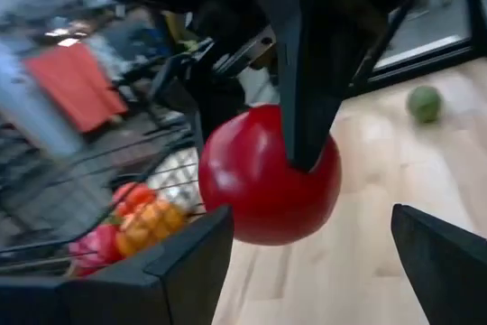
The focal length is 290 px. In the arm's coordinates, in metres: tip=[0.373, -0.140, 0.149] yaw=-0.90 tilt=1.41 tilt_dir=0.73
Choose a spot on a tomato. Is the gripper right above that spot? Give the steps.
Tomato: at (268, 174)
Spot straight below the gripper: below the picture
Error right in the picture ~ -0.014 m
Error up in the picture ~ 0.013 m
Picture right, in the arm's axes = (cos(yaw), sin(yaw)) = (cos(-0.90), sin(-0.90)) = (0.622, -0.783)
Picture up, in the arm's axes = (-sin(yaw), cos(yaw)) = (0.783, 0.622)
Move = error right * picture right + error up * picture up = -0.014 * (0.622, -0.783) + 0.013 * (0.783, 0.622) = (0.001, 0.019) m
Goal = tip + move = (0.373, -0.140) + (0.001, 0.019) = (0.374, -0.121) m
Length of the move = sqrt(0.001**2 + 0.019**2) = 0.019 m
Lined up (within 0.02 m)? 0.019 < 0.02, so yes
